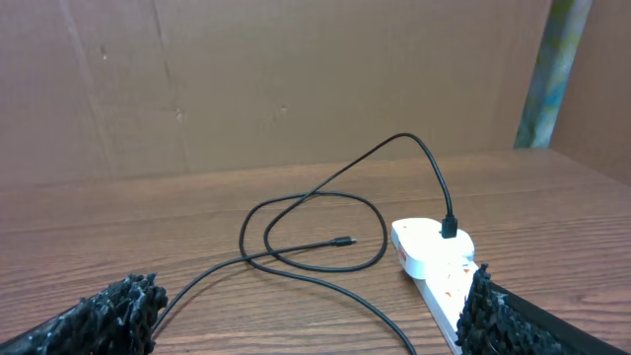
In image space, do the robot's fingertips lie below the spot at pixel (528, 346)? No.
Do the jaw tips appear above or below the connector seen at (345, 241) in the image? The jaw tips appear below the connector seen at (345, 241) in the image.
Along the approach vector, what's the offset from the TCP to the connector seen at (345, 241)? About 259 mm, forward only.
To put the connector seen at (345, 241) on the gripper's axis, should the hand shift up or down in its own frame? Move the gripper down.
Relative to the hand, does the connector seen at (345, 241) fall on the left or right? Should be right.
